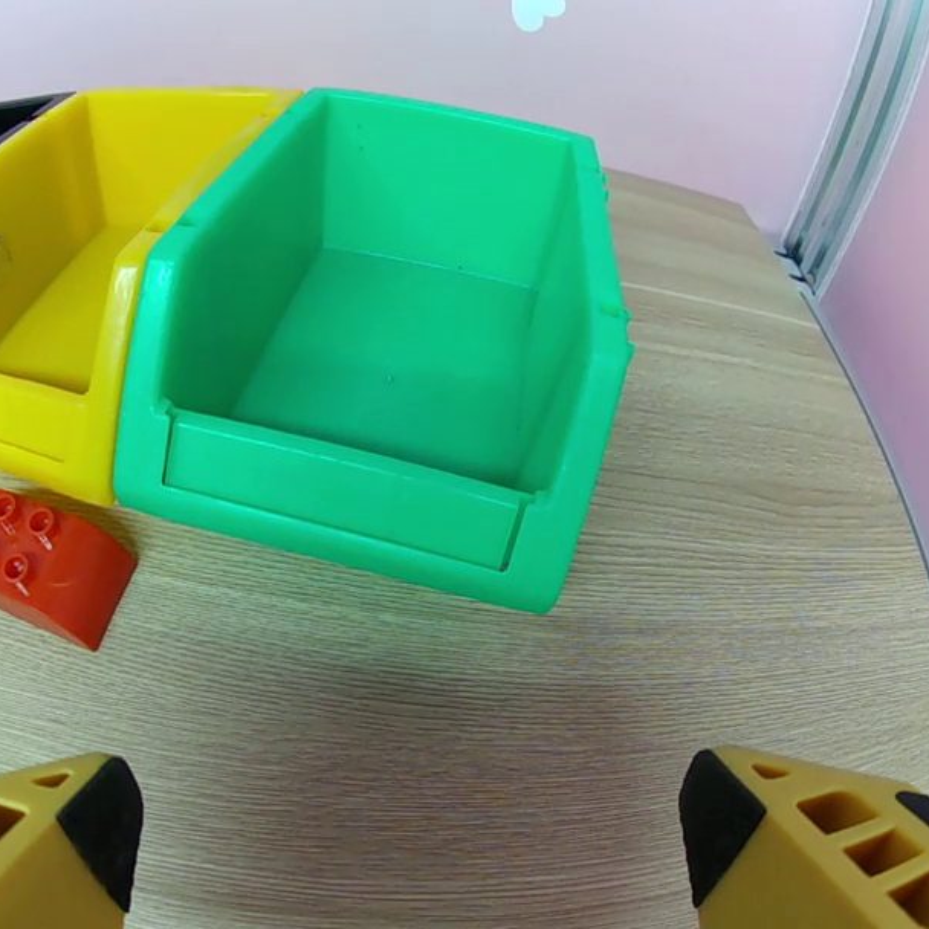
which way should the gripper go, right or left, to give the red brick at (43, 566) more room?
right
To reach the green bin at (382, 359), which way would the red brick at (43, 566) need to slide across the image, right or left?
right
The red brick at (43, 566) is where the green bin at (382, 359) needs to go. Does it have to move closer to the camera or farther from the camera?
closer
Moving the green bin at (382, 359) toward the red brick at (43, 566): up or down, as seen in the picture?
down
